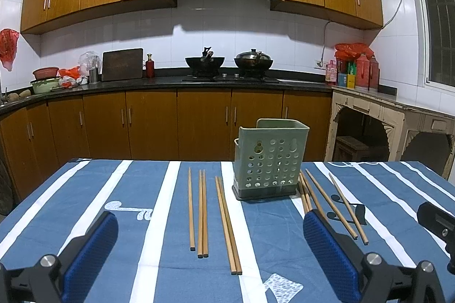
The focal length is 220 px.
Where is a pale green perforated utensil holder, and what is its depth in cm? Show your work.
Position in the image: (268, 162)
Opposite edges: (267, 198), (272, 118)
Apparent size = sqrt((272 - 267)^2 + (198 - 118)^2) = 80 px
Real size: about 15.7 cm
Distance from the camera = focal length * real size / apparent size = 220 * 15.7 / 80 = 43.2 cm
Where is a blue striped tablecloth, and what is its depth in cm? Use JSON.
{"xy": [177, 295], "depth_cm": 21.9}
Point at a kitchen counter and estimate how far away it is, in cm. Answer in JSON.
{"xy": [155, 83], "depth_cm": 149.9}
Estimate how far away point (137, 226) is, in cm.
33.2
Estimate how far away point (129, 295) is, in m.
0.209
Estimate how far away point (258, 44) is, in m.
1.882
